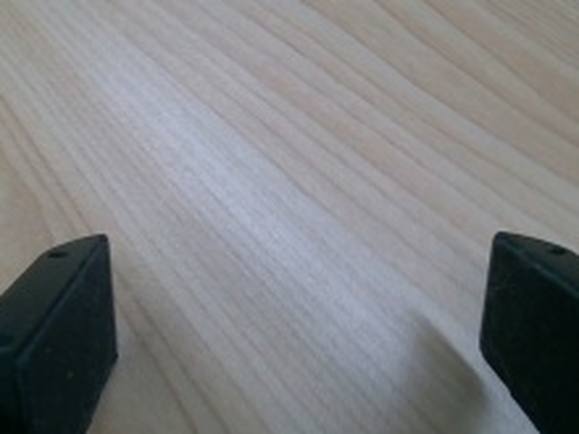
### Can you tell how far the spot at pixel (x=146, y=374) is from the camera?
10 cm.

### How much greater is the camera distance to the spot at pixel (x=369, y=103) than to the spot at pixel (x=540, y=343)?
6 cm.

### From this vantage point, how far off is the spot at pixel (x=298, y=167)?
13 cm.

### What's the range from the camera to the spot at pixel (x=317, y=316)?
11 cm.

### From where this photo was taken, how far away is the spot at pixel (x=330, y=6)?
16 cm.

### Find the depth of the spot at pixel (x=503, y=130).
15 cm.

